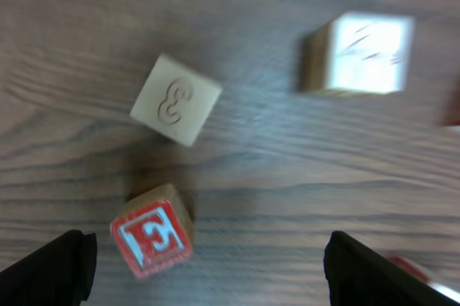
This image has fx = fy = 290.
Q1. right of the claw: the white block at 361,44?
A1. yes

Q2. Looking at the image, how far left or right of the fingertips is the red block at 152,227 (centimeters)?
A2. left 2.1 centimeters

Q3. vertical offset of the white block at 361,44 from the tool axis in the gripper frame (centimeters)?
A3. up 5.7 centimeters

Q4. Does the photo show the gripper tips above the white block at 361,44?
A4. no

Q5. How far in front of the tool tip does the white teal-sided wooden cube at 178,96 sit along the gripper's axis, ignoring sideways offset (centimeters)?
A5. 5.1 centimeters

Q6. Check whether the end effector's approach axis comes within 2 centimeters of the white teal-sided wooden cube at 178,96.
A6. no

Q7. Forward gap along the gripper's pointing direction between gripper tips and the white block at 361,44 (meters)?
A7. 0.059 meters

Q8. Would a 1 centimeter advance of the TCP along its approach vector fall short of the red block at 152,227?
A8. yes

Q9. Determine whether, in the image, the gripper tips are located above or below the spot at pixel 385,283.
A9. above

